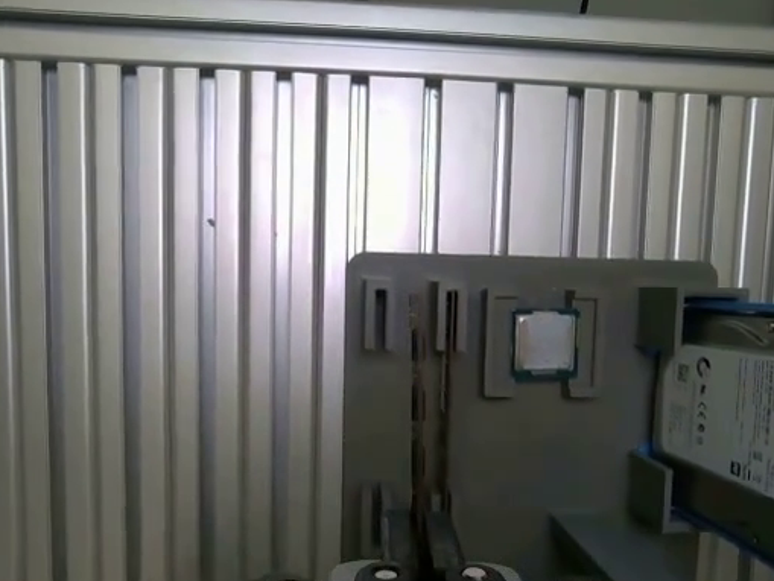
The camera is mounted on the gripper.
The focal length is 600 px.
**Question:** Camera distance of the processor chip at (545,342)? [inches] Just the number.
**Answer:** 12.3

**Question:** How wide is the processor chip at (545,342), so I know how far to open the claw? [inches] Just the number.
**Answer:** 1.3

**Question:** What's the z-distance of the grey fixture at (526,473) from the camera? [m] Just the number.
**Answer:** 0.328

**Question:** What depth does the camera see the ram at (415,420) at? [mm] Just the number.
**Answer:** 320

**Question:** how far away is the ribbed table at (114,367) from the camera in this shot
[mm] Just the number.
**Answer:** 315

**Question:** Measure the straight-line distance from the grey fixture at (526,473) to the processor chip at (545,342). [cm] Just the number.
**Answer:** 7.4

